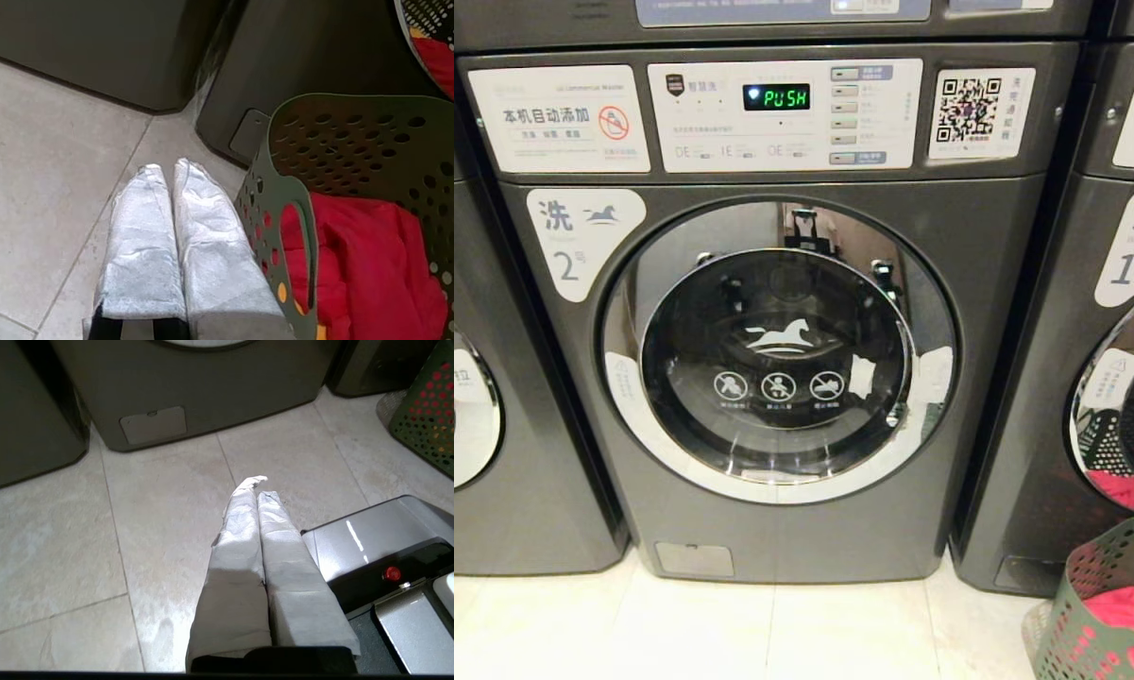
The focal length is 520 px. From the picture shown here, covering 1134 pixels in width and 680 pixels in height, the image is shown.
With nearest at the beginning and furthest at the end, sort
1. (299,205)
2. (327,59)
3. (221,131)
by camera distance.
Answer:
(299,205) → (327,59) → (221,131)

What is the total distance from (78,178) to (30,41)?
226mm

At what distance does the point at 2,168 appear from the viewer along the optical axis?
2.478 ft

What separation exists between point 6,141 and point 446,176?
61.0 centimetres

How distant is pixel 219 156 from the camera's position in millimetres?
890

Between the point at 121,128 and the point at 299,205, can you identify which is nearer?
the point at 299,205

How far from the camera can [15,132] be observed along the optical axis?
790mm

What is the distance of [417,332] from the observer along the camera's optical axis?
662 millimetres

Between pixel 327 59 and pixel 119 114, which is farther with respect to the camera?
pixel 119 114

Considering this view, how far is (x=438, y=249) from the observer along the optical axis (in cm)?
70.4

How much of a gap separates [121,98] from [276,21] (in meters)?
0.313

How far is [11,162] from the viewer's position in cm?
76.5

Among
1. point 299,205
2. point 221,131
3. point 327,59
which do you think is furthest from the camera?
point 221,131

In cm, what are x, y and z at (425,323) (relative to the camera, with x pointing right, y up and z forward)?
(23.4, -18.5, 67.2)

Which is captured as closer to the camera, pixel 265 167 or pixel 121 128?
pixel 265 167

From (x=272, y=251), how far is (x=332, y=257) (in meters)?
0.151

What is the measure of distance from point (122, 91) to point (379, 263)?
45.5 centimetres

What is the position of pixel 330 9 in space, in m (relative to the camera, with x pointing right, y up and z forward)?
(0.108, 0.175, 0.611)

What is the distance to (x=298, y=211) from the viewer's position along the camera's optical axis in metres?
0.487

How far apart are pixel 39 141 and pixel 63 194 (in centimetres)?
10.1

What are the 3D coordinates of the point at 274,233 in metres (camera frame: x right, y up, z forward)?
(0.044, -0.063, 0.531)

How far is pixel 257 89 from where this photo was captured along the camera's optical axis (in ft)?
2.430

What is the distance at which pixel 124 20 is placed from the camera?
2.355 ft
